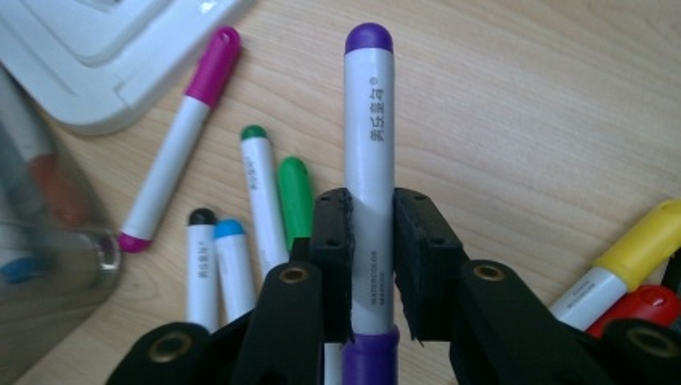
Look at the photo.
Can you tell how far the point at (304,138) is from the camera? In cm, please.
19 centimetres
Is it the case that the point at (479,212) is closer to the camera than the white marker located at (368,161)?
no
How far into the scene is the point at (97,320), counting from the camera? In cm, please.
19 centimetres
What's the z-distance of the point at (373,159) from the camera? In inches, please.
4 inches
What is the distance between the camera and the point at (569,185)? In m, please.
0.17 metres
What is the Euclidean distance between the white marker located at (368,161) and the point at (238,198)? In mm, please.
117 millimetres
